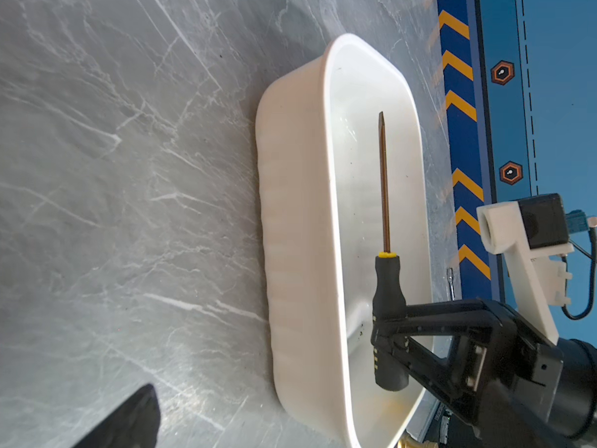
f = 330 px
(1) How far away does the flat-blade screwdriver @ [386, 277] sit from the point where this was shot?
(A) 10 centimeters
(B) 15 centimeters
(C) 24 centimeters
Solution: C
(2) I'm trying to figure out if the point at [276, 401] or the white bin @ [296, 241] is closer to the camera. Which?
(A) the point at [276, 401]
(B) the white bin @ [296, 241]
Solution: B
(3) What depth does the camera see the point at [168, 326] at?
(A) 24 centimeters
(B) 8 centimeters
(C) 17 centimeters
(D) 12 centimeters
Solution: C
